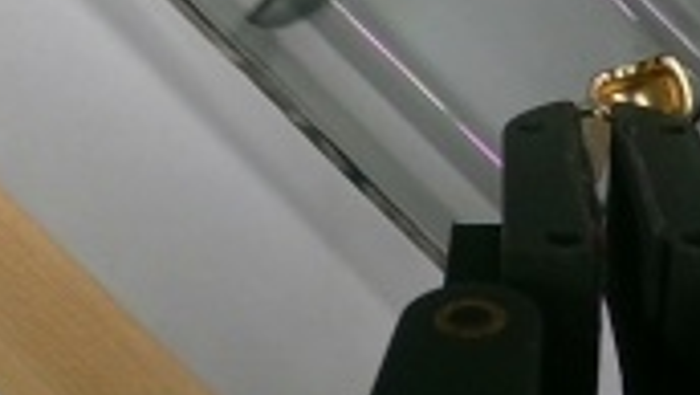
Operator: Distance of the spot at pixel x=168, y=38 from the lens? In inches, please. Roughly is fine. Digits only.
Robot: 7
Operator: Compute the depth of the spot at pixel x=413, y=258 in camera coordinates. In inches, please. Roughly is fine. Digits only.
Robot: 7
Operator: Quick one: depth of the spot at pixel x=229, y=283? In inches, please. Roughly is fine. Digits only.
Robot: 7
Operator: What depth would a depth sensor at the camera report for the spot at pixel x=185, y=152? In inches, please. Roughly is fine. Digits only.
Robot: 7
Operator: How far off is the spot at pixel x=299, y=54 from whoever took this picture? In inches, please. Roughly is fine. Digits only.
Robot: 7
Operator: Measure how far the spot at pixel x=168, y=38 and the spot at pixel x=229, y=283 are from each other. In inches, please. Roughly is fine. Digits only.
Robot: 2
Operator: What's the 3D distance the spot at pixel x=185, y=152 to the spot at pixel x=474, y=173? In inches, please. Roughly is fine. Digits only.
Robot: 2
